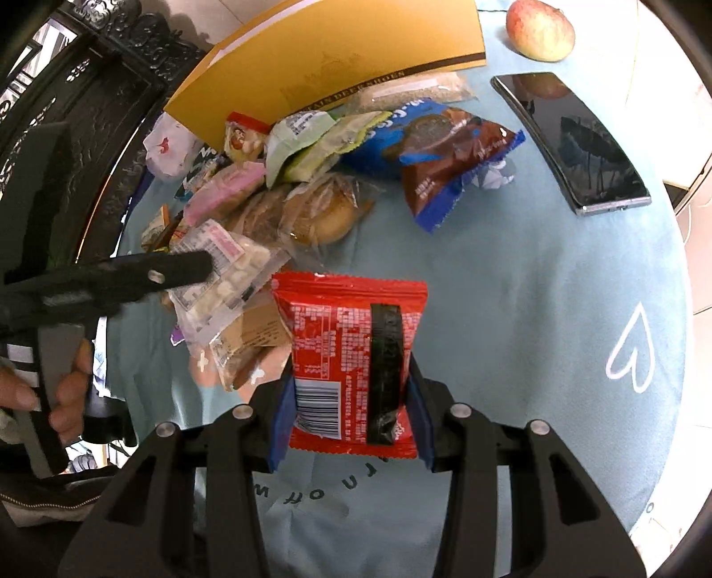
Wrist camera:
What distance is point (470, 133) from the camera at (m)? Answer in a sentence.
The camera sees point (470, 133) at a depth of 0.123 m.
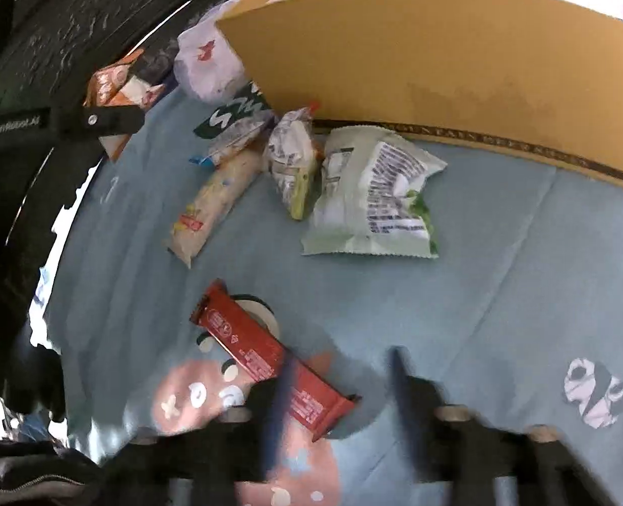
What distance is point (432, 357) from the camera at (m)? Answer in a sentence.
The camera sees point (432, 357) at a depth of 0.147 m.
